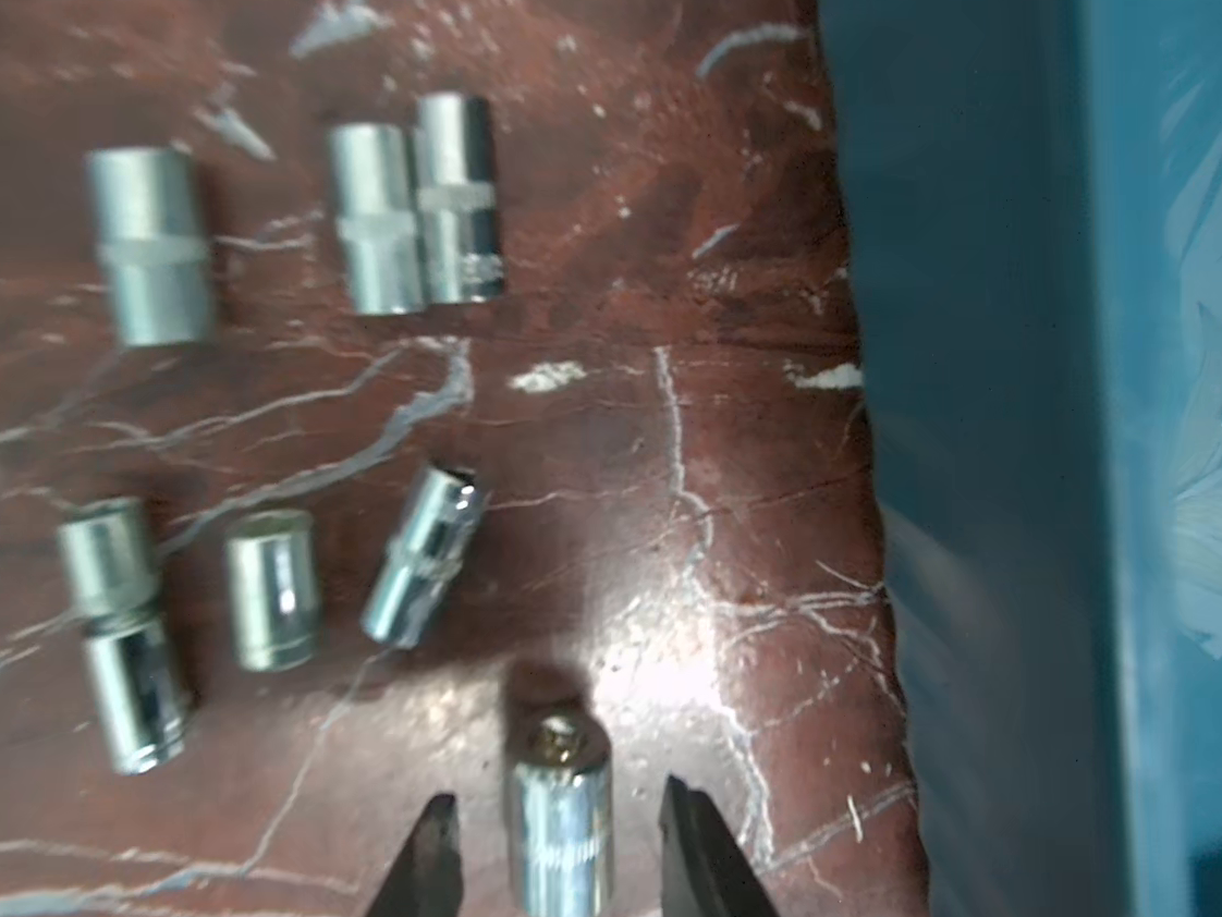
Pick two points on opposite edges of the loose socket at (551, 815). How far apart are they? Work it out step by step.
Real size ≈ 1.7 cm
Edges: (506, 815), (612, 815)
Apparent size = 612 - 506 = 106 px
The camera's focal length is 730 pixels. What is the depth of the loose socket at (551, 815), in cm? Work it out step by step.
Distance from the camera = focal length × real size / apparent size = 730 × 1.7 / 106 = 11.7 cm
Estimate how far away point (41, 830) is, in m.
0.12
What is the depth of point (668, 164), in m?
0.11
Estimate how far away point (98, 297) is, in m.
0.10
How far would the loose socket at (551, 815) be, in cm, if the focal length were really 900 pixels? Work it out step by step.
Distance from the camera = focal length × real size / apparent size = 900 × 1.7 / 106 = 14.4 cm
